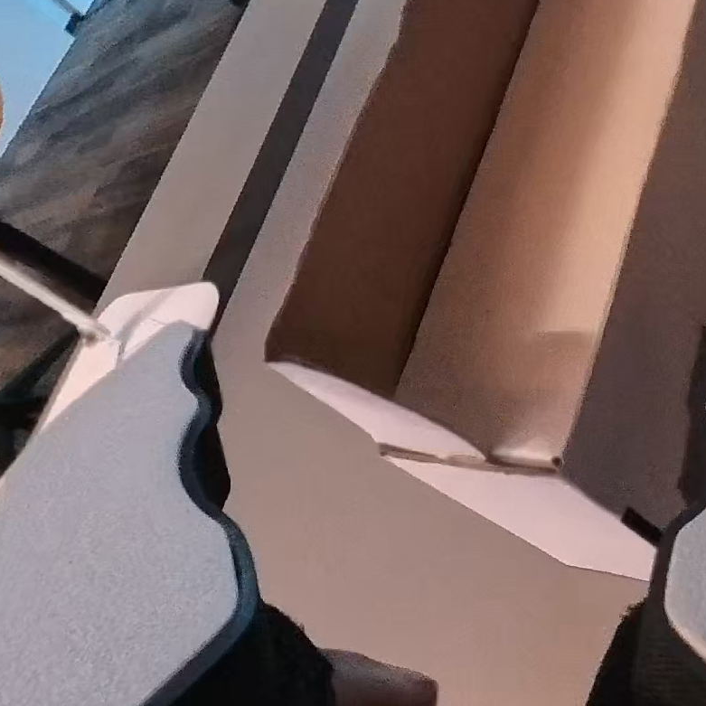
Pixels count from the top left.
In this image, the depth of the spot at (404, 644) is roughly 273mm.
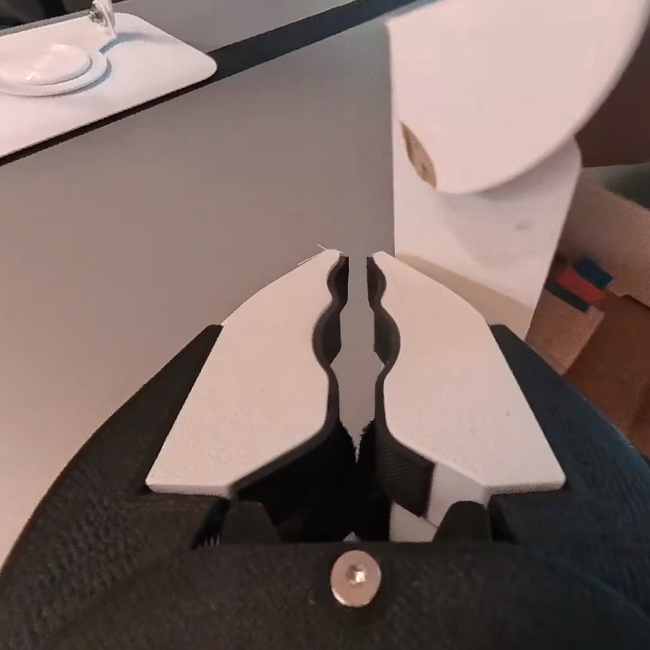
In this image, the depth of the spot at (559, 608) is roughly 48mm.
